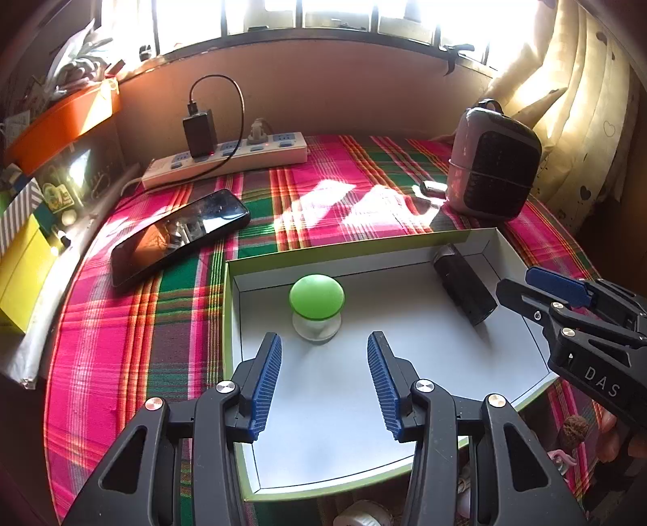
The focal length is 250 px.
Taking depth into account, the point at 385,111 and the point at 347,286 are 0.415 m apart.
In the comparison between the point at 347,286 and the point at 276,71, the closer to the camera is the point at 347,286.
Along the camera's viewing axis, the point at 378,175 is 0.314 m out.
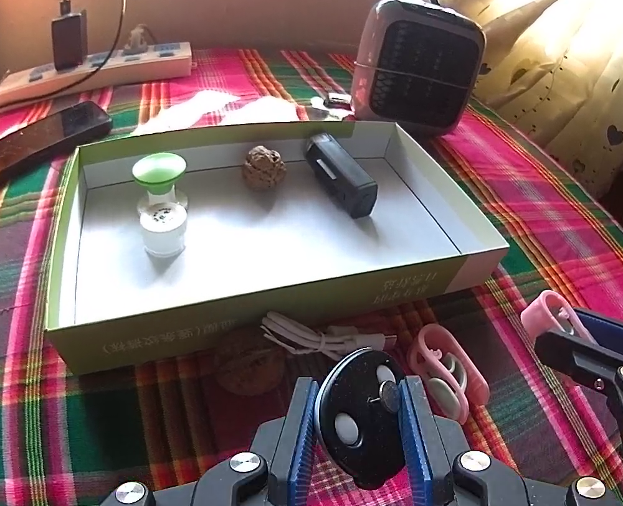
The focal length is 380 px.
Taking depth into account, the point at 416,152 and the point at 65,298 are 0.246 m apart.
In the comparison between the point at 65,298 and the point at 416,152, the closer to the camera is the point at 65,298.
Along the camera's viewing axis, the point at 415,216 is 0.264 m out.
